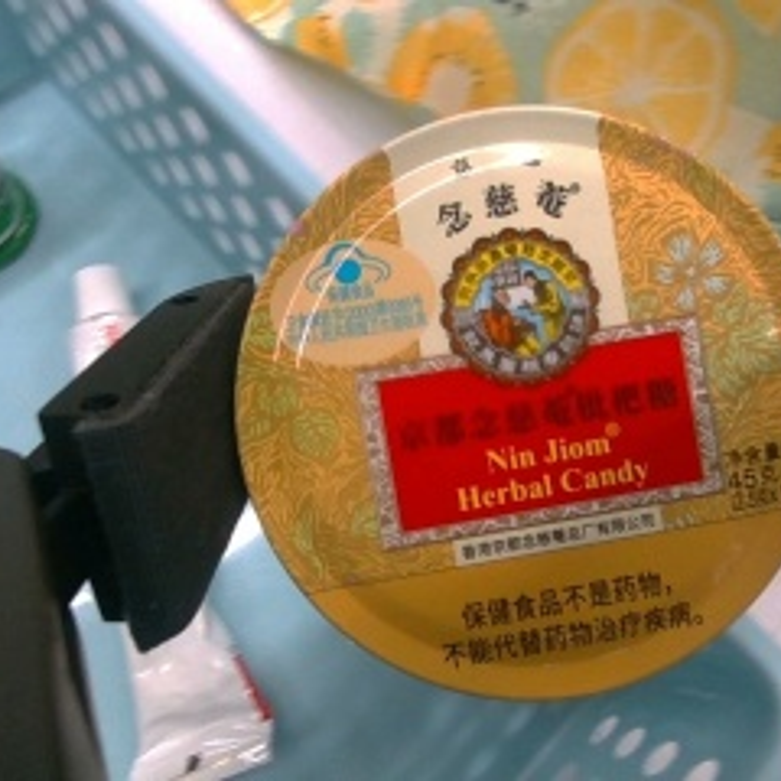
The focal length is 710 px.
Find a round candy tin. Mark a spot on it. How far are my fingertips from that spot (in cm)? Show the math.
Where the fingertips would meet: pixel (503, 359), depth ≈ 10.8 cm
Round candy tin: pixel (532, 372), depth ≈ 7.7 cm
Forward = object depth - fingertip depth = 7.7 - 10.8 = -3.1 cm
Right of the fingertips ≈ 0.2 cm
Down from the fingertips ≈ 0.3 cm
Straight-line distance = sqrt(forward^2 + right^2 + down^2) = sqrt((-3.1)^2 + 0.2^2 + 0.3^2) = 3.1 cm
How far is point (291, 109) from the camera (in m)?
0.244
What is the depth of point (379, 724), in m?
0.184
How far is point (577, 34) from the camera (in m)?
0.183
